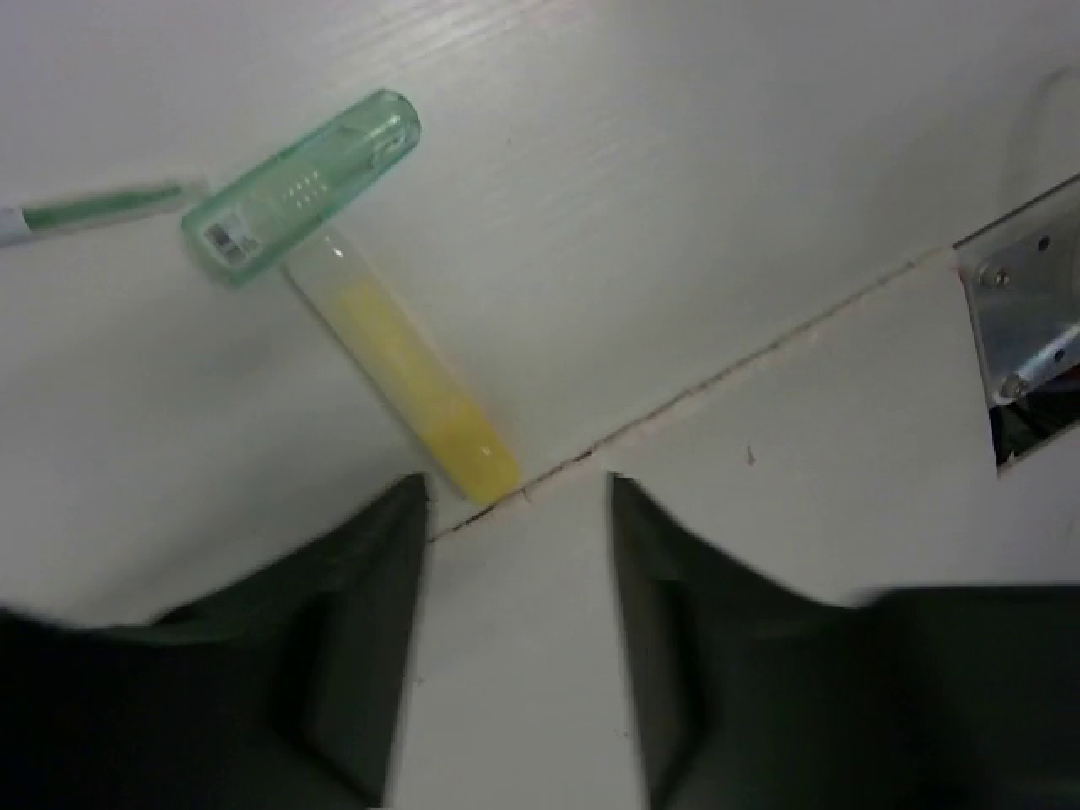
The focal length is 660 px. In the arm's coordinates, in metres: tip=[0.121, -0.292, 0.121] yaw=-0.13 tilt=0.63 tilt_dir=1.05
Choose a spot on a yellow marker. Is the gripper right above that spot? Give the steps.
Yellow marker: at (405, 380)
Going straight down, the gripper lands at: (448, 372)
Offset right in the picture ≈ -0.016 m
Offset up in the picture ≈ -0.001 m
Picture right, in the arm's axes = (cos(yaw), sin(yaw)) = (cos(-0.13), sin(-0.13)) = (0.992, -0.130)
Picture up, in the arm's axes = (-sin(yaw), cos(yaw)) = (0.130, 0.992)
Move = offset right × picture right + offset up × picture up = -0.016 × (0.992, -0.130) + (-0.001) × (0.130, 0.992) = (-0.016, 0.001) m
Goal = tip + move = (0.121, -0.292) + (-0.016, 0.001) = (0.105, -0.291) m
Distance to move = √((-0.016)² + 0.001²) = 0.016 m
Lined up (within 0.02 m)? 0.016 < 0.02, so yes
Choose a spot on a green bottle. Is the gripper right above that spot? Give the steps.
Green bottle: at (304, 186)
Going straight down, the gripper lands at: (448, 372)
Offset right in the picture ≈ -0.045 m
Offset up in the picture ≈ 0.068 m
Picture right, in the arm's axes = (cos(yaw), sin(yaw)) = (cos(-0.13), sin(-0.13)) = (0.992, -0.130)
Picture up, in the arm's axes = (-sin(yaw), cos(yaw)) = (0.130, 0.992)
Move = offset right × picture right + offset up × picture up = -0.045 × (0.992, -0.130) + 0.068 × (0.130, 0.992) = (-0.036, 0.073) m
Goal = tip + move = (0.121, -0.292) + (-0.036, 0.073) = (0.085, -0.219) m
Distance to move = √((-0.036)² + 0.073²) = 0.081 m
Lined up (within 0.02 m)? 0.081 ≥ 0.02, so no
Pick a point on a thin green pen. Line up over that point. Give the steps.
Thin green pen: at (85, 211)
Going straight down, the gripper lands at: (448, 372)
Offset right in the picture ≈ -0.113 m
Offset up in the picture ≈ 0.060 m
Picture right, in the arm's axes = (cos(yaw), sin(yaw)) = (cos(-0.13), sin(-0.13)) = (0.992, -0.130)
Picture up, in the arm's axes = (-sin(yaw), cos(yaw)) = (0.130, 0.992)
Move = offset right × picture right + offset up × picture up = -0.113 × (0.992, -0.130) + 0.060 × (0.130, 0.992) = (-0.104, 0.074) m
Goal = tip + move = (0.121, -0.292) + (-0.104, 0.074) = (0.017, -0.218) m
Distance to move = √((-0.104)² + 0.074²) = 0.128 m
Lined up already (within 0.02 m)? 0.128 ≥ 0.02, so no
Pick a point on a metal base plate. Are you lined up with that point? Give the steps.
Metal base plate: at (1030, 329)
Going straight down, the gripper lands at: (448, 372)
Offset right in the picture ≈ 0.280 m
Offset up in the picture ≈ 0.003 m
Picture right, in the arm's axes = (cos(yaw), sin(yaw)) = (cos(-0.13), sin(-0.13)) = (0.992, -0.130)
Picture up, in the arm's axes = (-sin(yaw), cos(yaw)) = (0.130, 0.992)
Move = offset right × picture right + offset up × picture up = 0.280 × (0.992, -0.130) + 0.003 × (0.130, 0.992) = (0.278, -0.033) m
Goal = tip + move = (0.121, -0.292) + (0.278, -0.033) = (0.399, -0.325) m
Distance to move = √(0.278² + (-0.033)²) = 0.280 m
Lined up (within 0.02 m)? 0.280 ≥ 0.02, so no
